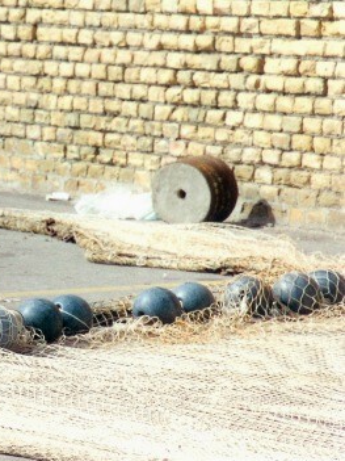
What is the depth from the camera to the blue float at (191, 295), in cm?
1497.1
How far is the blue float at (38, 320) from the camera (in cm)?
1354.0
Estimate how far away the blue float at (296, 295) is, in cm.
1546.4
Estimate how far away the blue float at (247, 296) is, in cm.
1515.2
